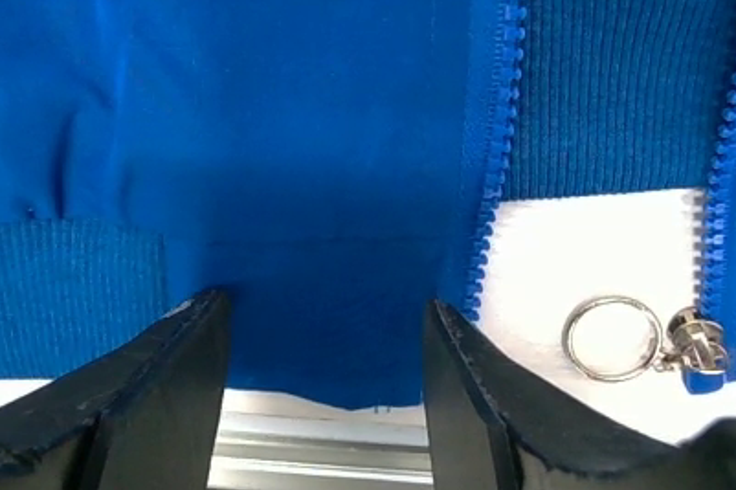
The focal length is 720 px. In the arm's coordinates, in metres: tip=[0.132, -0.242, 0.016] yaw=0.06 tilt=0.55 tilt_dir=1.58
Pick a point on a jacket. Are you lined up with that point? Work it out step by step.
Jacket: pixel (129, 24)
Where the gripper would land: (319, 304)
Gap right in the picture ≈ -0.033 m
Gap up in the picture ≈ 0.057 m
Picture right, in the arm's axes = (cos(yaw), sin(yaw)) = (cos(0.06), sin(0.06)) = (0.998, 0.060)
Picture up, in the arm's axes = (-sin(yaw), cos(yaw)) = (-0.060, 0.998)
Move = gap right × picture right + gap up × picture up = -0.033 × (0.998, 0.060) + 0.057 × (-0.060, 0.998) = (-0.036, 0.055) m
Goal = tip + move = (0.132, -0.242) + (-0.036, 0.055) = (0.096, -0.187) m
Length of the move = √((-0.036)² + 0.055²) = 0.066 m
Lined up (within 0.02 m)? 0.066 ≥ 0.02, so no
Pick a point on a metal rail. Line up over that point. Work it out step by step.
Metal rail: pixel (312, 456)
Where the gripper would land: (319, 304)
Gap right in the picture ≈ -0.002 m
Gap up in the picture ≈ -0.043 m
Picture right, in the arm's axes = (cos(yaw), sin(yaw)) = (cos(0.06), sin(0.06)) = (0.998, 0.060)
Picture up, in the arm's axes = (-sin(yaw), cos(yaw)) = (-0.060, 0.998)
Move = gap right × picture right + gap up × picture up = -0.002 × (0.998, 0.060) + (-0.043) × (-0.060, 0.998) = (0.001, -0.043) m
Goal = tip + move = (0.132, -0.242) + (0.001, -0.043) = (0.133, -0.285) m
Length of the move = √(0.001² + (-0.043)²) = 0.043 m
Lined up before moving (within 0.02 m)? 0.043 ≥ 0.02, so no
